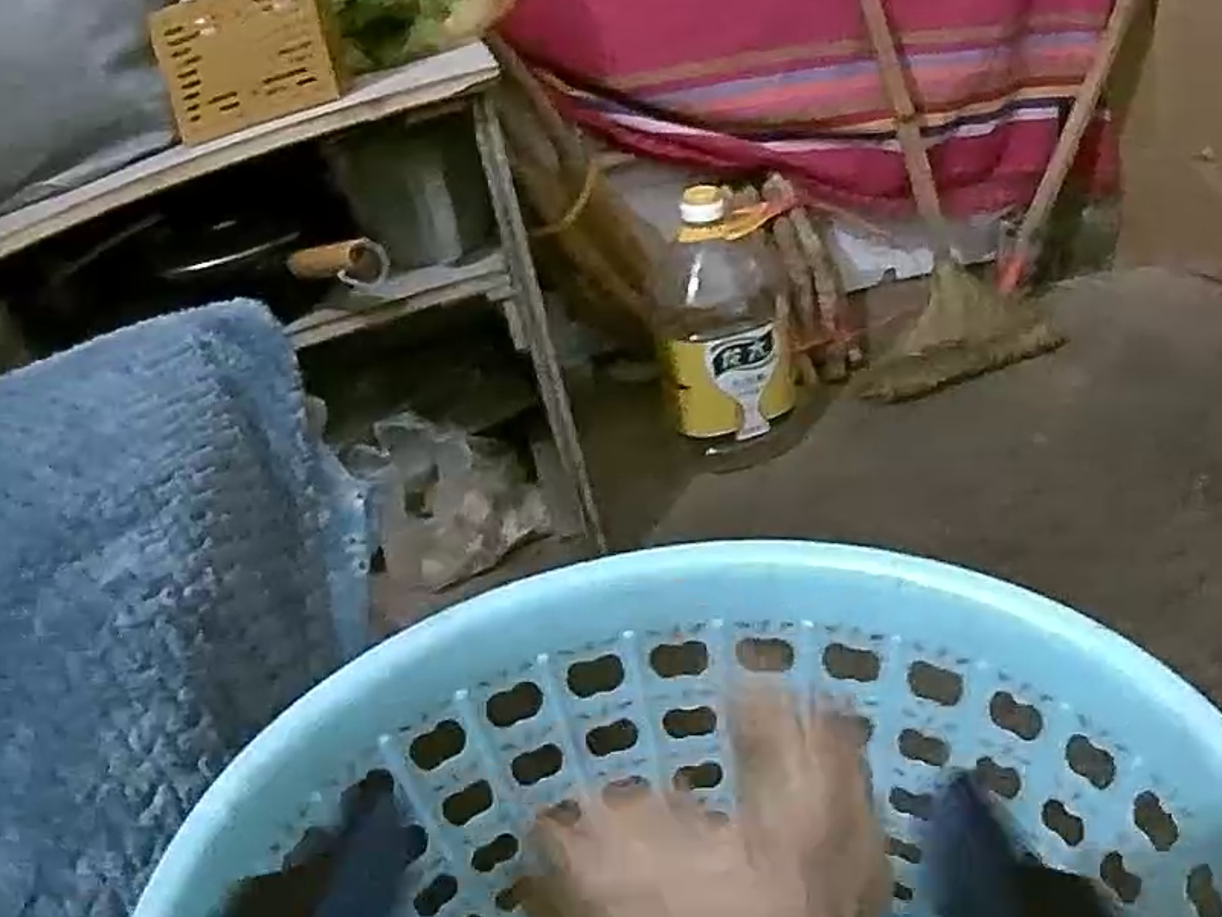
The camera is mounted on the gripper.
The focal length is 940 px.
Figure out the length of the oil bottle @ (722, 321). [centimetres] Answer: 33.4
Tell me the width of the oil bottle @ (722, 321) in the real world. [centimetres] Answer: 14.6
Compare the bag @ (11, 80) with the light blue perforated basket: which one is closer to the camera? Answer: light blue perforated basket
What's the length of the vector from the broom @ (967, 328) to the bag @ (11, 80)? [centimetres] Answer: 118.1
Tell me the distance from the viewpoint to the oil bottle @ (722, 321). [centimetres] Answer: 105.1
